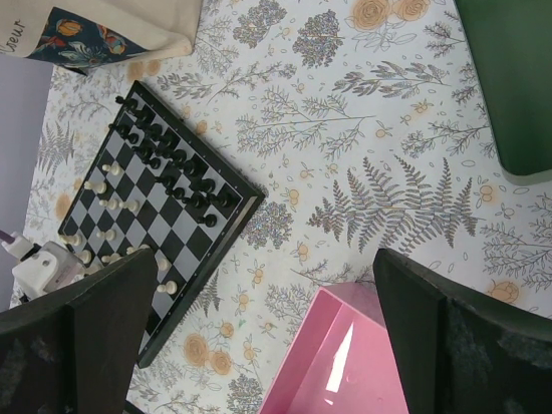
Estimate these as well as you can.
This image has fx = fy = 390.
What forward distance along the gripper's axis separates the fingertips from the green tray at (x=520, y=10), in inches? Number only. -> 9.7
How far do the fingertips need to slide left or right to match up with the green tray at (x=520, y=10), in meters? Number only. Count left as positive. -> -0.209
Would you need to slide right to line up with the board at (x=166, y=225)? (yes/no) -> no
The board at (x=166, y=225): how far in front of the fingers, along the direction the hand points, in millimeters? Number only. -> 226
